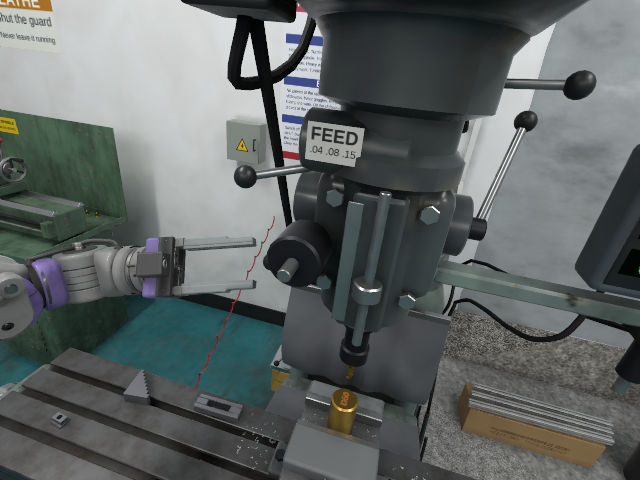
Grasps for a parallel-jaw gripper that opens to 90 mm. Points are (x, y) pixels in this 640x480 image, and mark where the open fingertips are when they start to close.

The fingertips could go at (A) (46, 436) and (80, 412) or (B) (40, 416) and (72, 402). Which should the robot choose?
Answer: A

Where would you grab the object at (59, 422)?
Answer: [[44, 429], [76, 412]]

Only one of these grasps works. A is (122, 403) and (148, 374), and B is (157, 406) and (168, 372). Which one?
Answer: A

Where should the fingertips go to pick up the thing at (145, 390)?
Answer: [[125, 406], [153, 380]]

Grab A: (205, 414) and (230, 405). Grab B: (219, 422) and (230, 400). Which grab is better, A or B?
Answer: B

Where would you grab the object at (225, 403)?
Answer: [[211, 422], [224, 397]]

